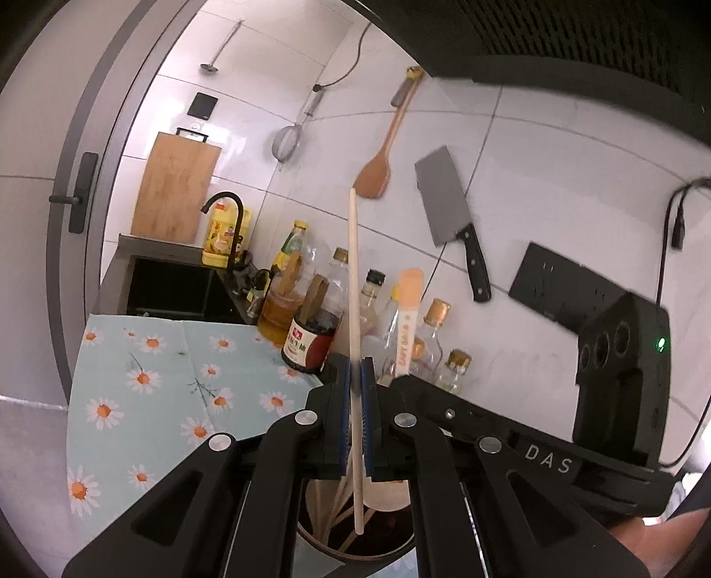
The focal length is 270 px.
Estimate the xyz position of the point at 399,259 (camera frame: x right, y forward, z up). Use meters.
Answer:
(0.080, 0.515, 0.073)

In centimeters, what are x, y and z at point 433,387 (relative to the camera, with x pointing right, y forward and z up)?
(4.2, 14.2, -5.0)

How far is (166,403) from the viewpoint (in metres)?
0.307

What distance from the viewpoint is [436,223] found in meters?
0.453

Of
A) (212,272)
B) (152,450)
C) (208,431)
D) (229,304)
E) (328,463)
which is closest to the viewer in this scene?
(328,463)

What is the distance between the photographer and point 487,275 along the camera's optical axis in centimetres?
39.1

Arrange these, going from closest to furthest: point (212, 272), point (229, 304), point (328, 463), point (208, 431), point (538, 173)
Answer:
point (328, 463), point (208, 431), point (538, 173), point (229, 304), point (212, 272)

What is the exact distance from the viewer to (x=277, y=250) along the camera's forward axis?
0.853 m

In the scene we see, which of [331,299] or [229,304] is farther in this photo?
[229,304]

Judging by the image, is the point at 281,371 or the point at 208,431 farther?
the point at 281,371

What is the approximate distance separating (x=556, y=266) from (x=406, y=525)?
1.185 ft

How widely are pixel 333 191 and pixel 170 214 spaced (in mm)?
591

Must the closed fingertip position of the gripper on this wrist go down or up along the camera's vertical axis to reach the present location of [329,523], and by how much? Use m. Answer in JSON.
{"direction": "down", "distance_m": 0.146}

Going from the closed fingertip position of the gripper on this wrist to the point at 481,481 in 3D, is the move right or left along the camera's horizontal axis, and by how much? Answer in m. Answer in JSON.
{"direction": "right", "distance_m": 0.033}

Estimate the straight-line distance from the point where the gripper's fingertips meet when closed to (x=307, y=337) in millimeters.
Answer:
408

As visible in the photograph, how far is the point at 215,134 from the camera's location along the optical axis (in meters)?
0.740

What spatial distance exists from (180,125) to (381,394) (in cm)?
102.1

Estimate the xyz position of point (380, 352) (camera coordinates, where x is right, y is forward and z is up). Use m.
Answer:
(0.039, 0.454, -0.092)

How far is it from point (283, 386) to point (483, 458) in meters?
0.470

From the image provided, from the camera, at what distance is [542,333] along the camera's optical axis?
12.74 inches

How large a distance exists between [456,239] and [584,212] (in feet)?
0.720

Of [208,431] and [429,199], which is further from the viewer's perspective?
[429,199]

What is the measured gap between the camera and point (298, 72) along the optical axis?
2.556ft

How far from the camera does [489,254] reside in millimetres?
390

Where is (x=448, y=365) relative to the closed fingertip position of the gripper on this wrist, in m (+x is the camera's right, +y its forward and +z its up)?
(0.130, 0.239, -0.062)

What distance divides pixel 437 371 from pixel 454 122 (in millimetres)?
464

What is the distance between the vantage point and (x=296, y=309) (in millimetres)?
589
